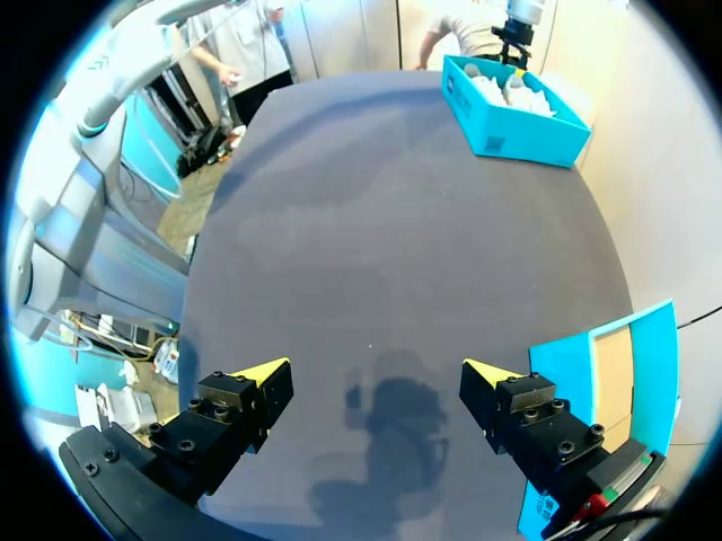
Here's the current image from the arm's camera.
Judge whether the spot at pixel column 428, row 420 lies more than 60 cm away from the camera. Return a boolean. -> false
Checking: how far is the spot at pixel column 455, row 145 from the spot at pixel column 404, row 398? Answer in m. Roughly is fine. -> Approximately 0.52 m.
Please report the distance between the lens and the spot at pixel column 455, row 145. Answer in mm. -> I'd estimate 464 mm.
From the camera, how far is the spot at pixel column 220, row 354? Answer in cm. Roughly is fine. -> That's 34 cm.
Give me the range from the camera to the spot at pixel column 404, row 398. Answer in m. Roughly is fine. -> 0.30 m, roughly.
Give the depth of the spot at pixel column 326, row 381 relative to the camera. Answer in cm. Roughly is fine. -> Approximately 32 cm.
